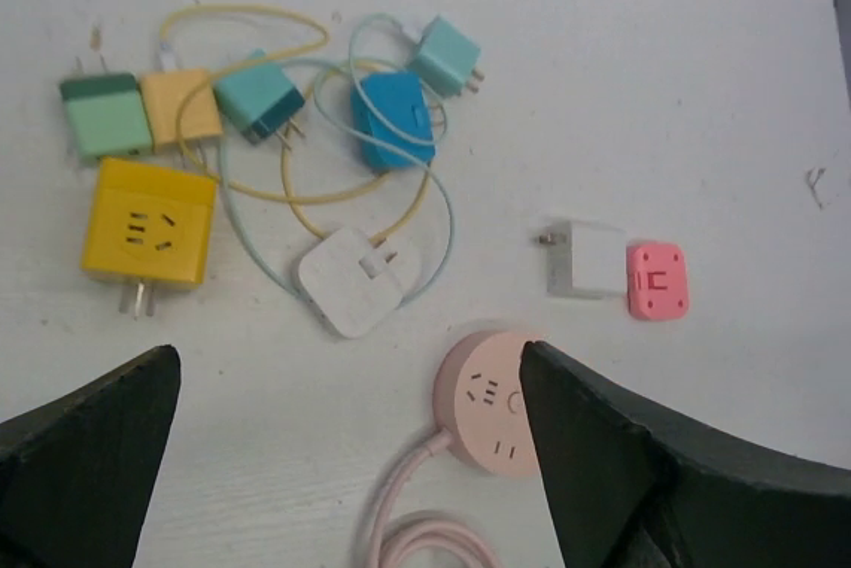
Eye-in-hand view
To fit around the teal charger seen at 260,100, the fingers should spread 4.4 cm.
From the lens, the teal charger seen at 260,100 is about 36.1 cm away.
